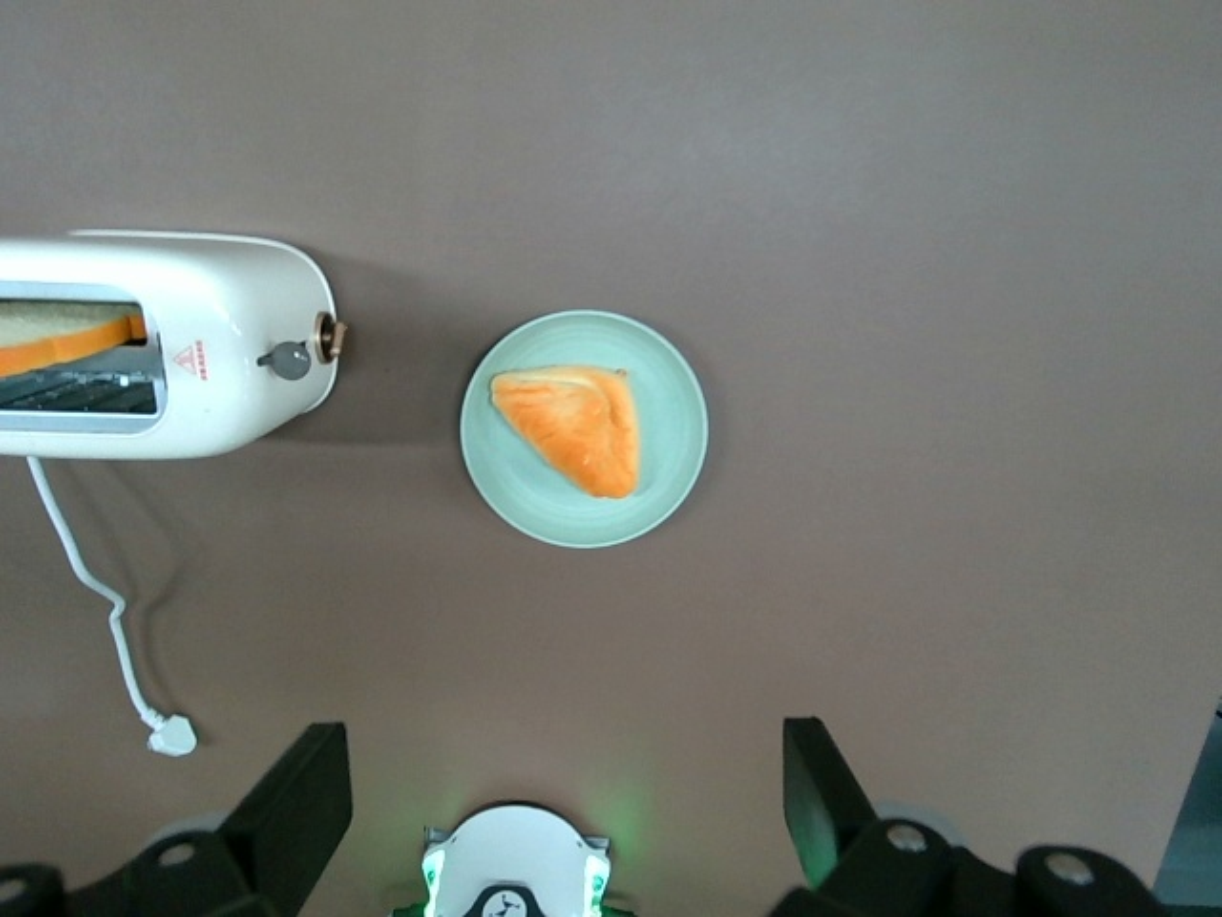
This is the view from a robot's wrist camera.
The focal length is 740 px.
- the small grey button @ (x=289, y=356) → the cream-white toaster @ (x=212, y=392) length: 0.048 m
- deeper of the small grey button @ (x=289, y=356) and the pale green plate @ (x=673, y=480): the pale green plate
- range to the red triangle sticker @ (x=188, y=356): 0.430 m
